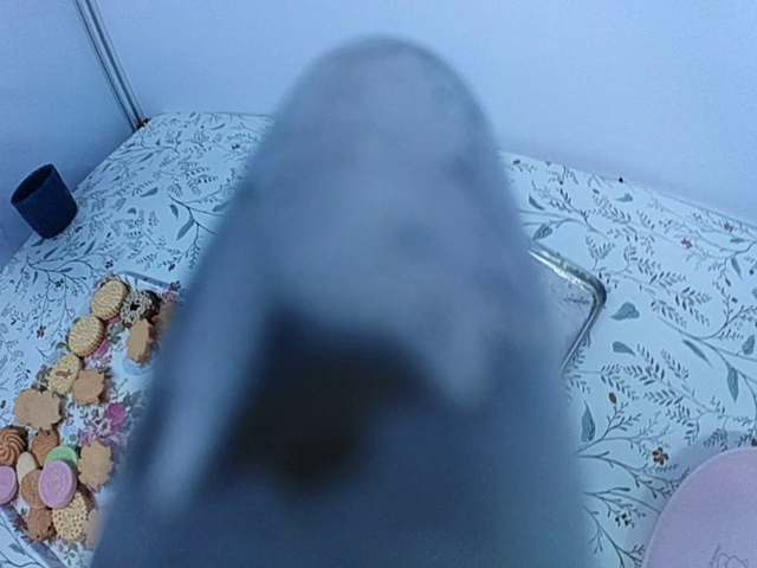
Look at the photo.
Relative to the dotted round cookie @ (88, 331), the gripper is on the right.
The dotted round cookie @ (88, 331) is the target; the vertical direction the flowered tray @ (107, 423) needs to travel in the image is up.
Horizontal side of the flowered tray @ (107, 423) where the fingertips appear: right
